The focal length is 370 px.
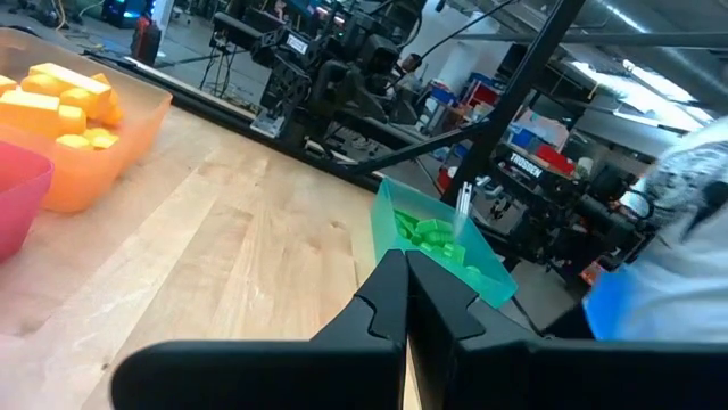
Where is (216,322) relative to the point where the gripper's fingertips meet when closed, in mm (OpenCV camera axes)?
(-132, 74, 188)

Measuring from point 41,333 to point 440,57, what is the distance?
17.915ft

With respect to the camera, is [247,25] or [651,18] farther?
[651,18]

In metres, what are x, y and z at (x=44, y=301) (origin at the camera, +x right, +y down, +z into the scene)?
(-0.218, 0.063, 0.246)

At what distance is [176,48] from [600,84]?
5269mm

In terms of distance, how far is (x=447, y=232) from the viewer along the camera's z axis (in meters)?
0.636

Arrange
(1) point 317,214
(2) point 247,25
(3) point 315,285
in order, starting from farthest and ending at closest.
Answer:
(2) point 247,25 > (1) point 317,214 > (3) point 315,285

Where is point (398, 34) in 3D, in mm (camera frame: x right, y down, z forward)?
(54, -295, 624)

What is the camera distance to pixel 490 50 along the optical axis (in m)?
4.890

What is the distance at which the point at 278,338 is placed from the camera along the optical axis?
0.314 meters

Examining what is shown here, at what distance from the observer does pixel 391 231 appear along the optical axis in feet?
1.629

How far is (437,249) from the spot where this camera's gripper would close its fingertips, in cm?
46.8

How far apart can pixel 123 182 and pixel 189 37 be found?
15.720 feet

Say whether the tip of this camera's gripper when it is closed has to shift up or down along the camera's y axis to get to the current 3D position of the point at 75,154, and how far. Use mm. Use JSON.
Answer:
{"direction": "up", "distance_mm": 63}

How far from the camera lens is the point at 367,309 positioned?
0.069 meters

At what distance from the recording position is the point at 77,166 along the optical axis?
302mm

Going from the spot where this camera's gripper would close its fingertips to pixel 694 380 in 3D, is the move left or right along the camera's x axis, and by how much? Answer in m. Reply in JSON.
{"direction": "right", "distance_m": 0.021}

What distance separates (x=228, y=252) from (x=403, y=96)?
372 millimetres

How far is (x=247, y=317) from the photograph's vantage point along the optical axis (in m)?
0.319

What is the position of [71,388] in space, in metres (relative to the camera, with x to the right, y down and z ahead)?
(-0.171, 0.104, 0.210)

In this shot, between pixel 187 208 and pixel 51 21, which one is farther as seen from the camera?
pixel 51 21

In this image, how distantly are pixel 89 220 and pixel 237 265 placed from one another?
0.443 ft

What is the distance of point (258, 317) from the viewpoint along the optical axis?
325 mm

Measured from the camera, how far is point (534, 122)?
167.21 inches

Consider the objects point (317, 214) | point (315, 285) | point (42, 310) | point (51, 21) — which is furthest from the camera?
point (51, 21)

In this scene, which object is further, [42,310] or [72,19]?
[72,19]

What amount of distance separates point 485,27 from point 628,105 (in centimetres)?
209.9
